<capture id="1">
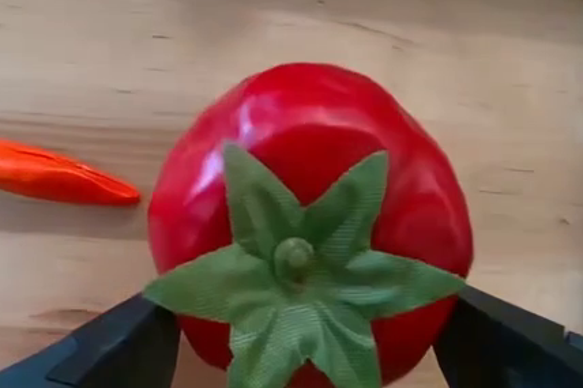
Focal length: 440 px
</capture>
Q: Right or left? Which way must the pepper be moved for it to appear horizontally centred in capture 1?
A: right
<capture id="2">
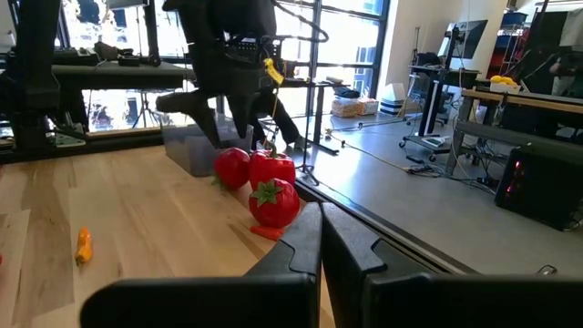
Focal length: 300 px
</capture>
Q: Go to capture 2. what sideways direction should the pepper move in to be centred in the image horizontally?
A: right
